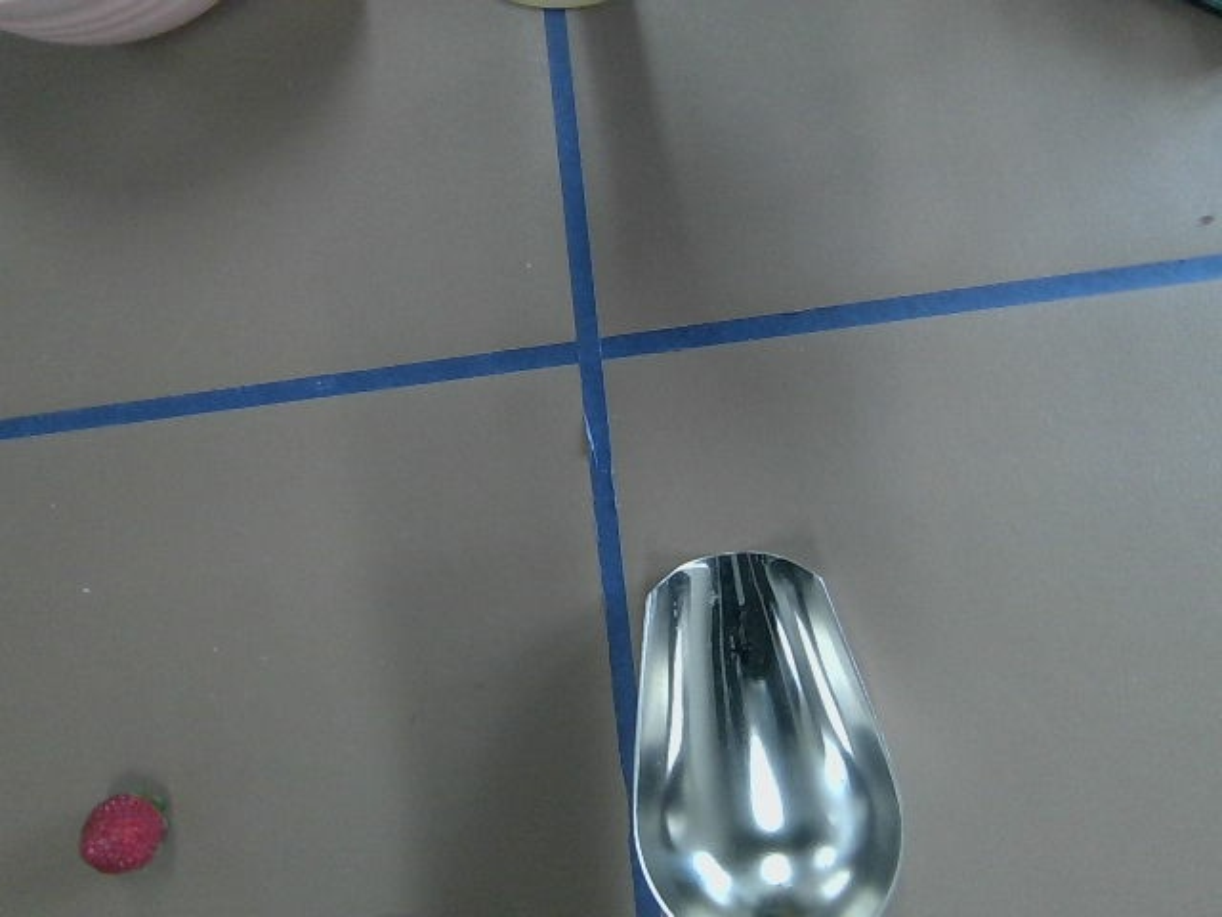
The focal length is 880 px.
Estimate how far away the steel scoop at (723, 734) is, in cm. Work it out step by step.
Real span ~ 9.5 cm
Opposite edges: (636, 734), (881, 734)
Apparent span = 881 - 636 = 245 px
Depth = focal length * real span / apparent span = 880 * 9.5 / 245 = 34.1 cm
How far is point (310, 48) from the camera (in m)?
0.415
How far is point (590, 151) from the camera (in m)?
0.396
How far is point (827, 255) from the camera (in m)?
0.380
